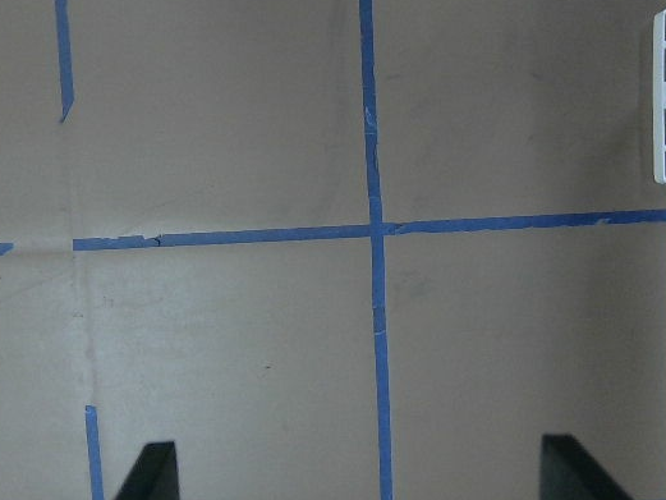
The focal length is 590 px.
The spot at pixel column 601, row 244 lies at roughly 483 millimeters from the camera.
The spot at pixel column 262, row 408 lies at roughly 500 millimeters from the camera.
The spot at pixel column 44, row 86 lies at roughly 467 millimeters from the camera.
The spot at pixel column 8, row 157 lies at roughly 474 millimeters from the camera.
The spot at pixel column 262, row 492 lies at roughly 508 millimeters from the camera.
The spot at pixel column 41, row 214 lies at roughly 480 millimeters from the camera.
